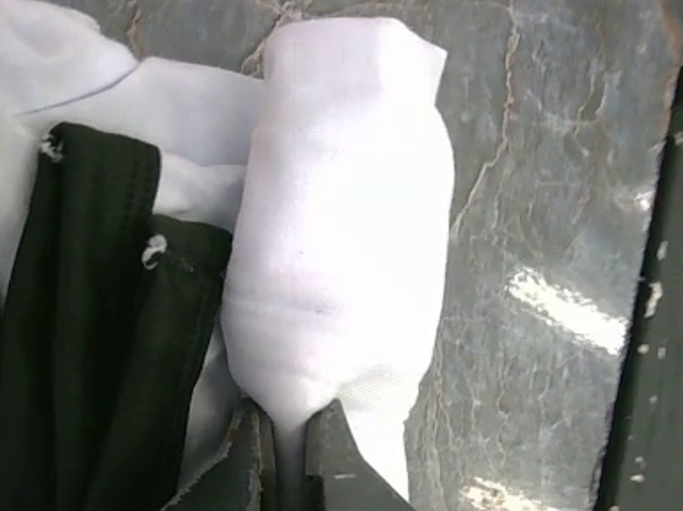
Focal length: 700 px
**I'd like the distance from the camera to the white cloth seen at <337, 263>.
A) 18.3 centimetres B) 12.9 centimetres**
B) 12.9 centimetres

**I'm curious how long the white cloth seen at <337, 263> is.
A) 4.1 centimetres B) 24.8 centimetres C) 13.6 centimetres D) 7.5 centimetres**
D) 7.5 centimetres

